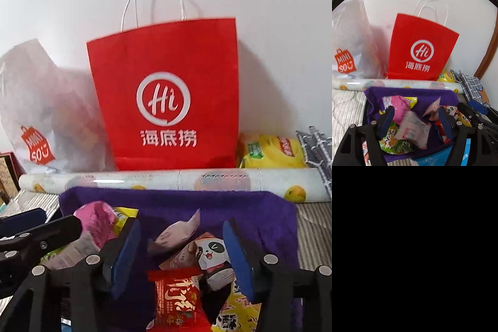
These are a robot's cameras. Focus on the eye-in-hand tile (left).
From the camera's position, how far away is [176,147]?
0.32m

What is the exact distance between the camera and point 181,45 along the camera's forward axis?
225 millimetres

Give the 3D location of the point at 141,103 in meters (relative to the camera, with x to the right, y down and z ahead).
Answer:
(-0.040, -0.098, 0.294)

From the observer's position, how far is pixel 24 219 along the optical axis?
15.1cm

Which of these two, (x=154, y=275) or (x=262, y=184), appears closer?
(x=154, y=275)

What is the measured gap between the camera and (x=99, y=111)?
403 millimetres

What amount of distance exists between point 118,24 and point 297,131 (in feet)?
1.45

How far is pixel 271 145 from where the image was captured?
1.089ft

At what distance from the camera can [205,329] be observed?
120 mm

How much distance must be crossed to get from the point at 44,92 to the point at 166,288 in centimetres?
35.5

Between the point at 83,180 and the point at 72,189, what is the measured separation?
26 mm

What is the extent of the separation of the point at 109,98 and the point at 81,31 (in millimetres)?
212

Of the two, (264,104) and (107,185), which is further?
(264,104)

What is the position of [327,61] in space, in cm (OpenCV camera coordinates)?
(32.3, -22.1, 24.8)

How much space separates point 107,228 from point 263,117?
35.6 cm

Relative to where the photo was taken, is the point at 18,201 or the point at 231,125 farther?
the point at 18,201

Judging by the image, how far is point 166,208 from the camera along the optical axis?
0.29 m

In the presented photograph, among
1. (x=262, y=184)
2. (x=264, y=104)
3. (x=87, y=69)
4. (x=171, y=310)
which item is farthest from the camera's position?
(x=87, y=69)

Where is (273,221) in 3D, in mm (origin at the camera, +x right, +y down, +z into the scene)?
(136, 71, 214)

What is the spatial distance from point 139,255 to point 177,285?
0.09 meters

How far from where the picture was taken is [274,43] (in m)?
0.27

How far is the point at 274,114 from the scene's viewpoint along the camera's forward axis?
13.85 inches

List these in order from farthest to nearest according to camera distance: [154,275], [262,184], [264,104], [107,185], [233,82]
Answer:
[264,104] > [107,185] > [262,184] > [233,82] > [154,275]
